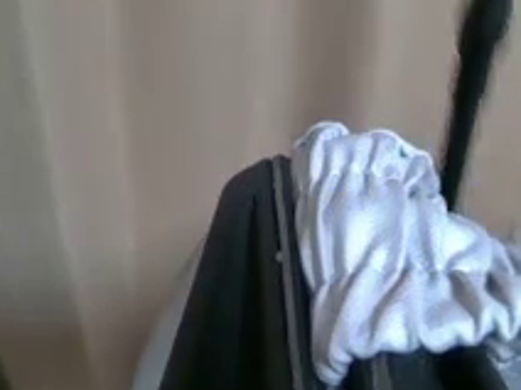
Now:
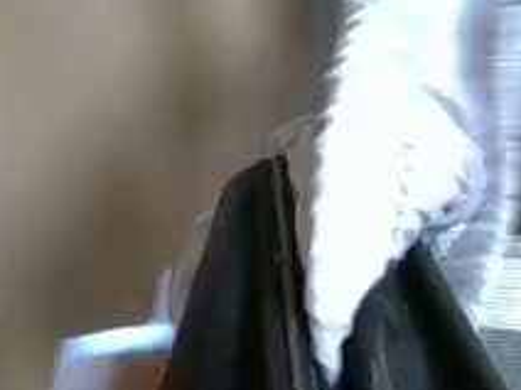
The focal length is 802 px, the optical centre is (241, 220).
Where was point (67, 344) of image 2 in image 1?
out of view
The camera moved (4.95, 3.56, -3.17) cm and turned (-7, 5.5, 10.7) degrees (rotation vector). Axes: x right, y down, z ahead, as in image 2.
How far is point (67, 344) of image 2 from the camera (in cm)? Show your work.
Match in image 1: out of view, so can't triangulate
Depth by eye ≈ 103.1 cm
